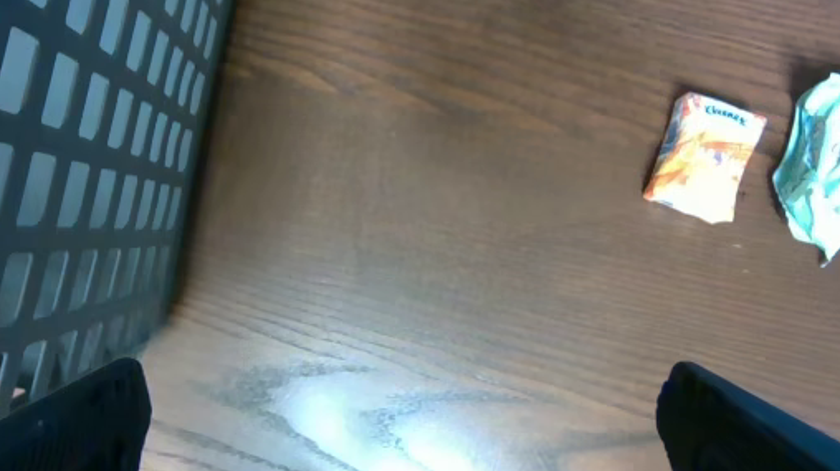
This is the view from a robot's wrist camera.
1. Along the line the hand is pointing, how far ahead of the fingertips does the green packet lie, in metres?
0.244 m
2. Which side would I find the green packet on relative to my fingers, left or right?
Right
